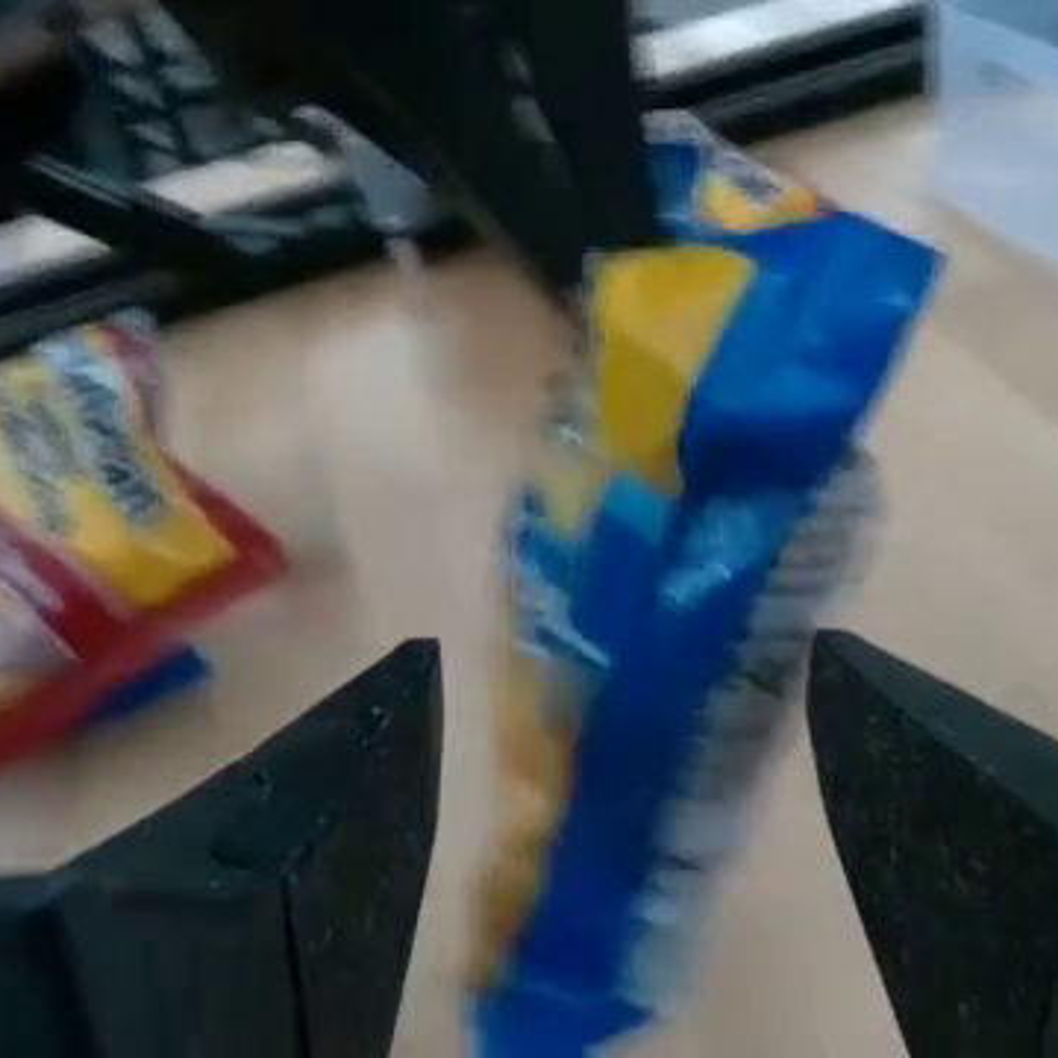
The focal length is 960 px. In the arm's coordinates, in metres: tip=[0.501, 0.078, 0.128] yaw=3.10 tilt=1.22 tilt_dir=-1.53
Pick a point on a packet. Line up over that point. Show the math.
Packet: pixel (689, 530)
Where the gripper would land: (627, 687)
Error right in the picture ≈ 0.009 m
Error up in the picture ≈ 0.001 m
Picture right, in the arm's axes = (cos(yaw), sin(yaw)) = (cos(3.10), sin(3.10)) = (-0.999, 0.042)
Picture up, in the arm's axes = (-sin(yaw), cos(yaw)) = (-0.042, -0.999)
Move = error right × picture right + error up × picture up = 0.009 × (-0.999, 0.042) + 0.001 × (-0.042, -0.999) = (-0.009, -0.001) m
Goal = tip + move = (0.501, 0.078) + (-0.009, -0.001) = (0.492, 0.077) m
Distance to move = √((-0.009)² + (-0.001)²) = 0.009 m
Lined up already (within 0.02 m)? 0.009 < 0.02, so yes
